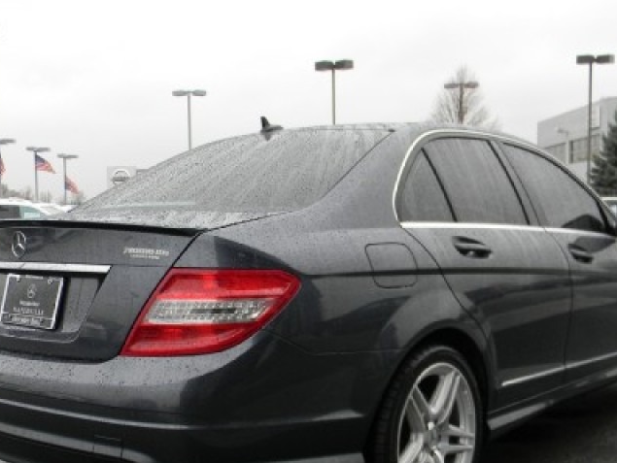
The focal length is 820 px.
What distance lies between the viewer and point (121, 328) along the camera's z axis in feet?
8.17

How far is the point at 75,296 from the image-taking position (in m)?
2.63

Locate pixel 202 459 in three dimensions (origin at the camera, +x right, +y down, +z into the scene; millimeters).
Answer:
(-311, 671, 2352)

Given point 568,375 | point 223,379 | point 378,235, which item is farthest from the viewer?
point 568,375

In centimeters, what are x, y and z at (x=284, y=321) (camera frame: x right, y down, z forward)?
(-7, 27, 247)

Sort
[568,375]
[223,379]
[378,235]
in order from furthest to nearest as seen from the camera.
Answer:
[568,375] > [378,235] > [223,379]

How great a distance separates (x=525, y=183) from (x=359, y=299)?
1.62 meters

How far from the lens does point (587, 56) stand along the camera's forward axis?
34.8 m

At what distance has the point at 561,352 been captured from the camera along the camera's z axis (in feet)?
12.5

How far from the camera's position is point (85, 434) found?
2.43 m

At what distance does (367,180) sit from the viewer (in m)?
3.02

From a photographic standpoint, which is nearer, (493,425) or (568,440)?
(493,425)

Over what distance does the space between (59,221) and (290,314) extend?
36.0 inches

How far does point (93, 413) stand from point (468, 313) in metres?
1.46

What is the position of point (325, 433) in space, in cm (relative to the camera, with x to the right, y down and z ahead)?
(5, 64, 256)

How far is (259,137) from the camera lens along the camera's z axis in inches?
152

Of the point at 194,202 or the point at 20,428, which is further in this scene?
the point at 194,202

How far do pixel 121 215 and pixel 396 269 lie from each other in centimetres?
101

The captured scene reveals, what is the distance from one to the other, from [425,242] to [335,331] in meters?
0.64

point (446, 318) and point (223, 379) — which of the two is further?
point (446, 318)

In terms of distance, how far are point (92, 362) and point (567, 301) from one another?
233 centimetres

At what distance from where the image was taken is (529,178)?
4030 millimetres

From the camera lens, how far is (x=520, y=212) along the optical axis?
3816 millimetres
